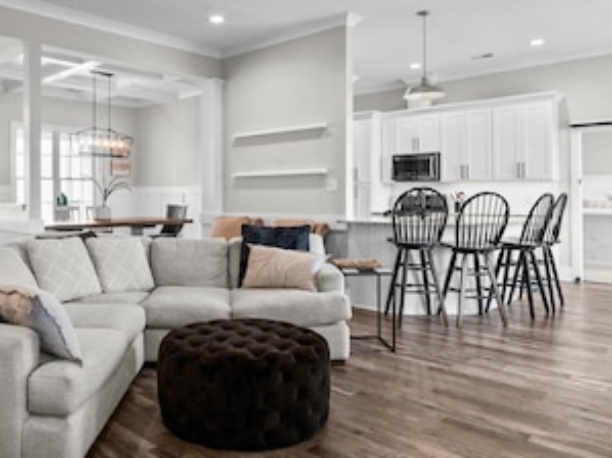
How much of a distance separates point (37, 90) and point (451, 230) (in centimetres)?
410

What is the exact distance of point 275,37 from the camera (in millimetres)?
6177

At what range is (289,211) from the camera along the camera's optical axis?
625 cm

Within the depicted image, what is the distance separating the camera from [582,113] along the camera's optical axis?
757 cm

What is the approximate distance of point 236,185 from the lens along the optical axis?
6754mm

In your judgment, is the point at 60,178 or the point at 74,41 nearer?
the point at 74,41

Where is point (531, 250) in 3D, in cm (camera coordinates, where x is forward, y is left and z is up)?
(568, -206, -18)

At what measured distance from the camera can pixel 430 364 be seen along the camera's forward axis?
4.02m

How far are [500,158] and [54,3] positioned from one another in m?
5.88

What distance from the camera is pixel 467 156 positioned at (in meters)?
8.30

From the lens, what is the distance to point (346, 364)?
3.95 metres

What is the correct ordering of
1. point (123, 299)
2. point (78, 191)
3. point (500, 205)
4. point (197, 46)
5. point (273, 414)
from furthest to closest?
point (78, 191)
point (500, 205)
point (197, 46)
point (123, 299)
point (273, 414)

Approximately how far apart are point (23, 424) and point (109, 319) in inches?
36.3

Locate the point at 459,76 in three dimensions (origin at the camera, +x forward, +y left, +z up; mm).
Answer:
(8544, -2186, 2247)

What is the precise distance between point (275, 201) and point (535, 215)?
8.77 ft

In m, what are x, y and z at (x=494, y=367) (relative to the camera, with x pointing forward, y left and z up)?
(4.01, -1.20, -0.89)

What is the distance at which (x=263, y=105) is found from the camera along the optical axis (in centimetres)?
641

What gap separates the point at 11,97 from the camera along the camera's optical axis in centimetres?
798

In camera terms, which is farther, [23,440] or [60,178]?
[60,178]

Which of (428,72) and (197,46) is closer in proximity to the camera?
(197,46)

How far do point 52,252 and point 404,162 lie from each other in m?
5.93

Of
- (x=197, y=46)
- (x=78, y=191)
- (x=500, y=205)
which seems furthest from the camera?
(x=78, y=191)

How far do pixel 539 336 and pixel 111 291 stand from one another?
3357 millimetres
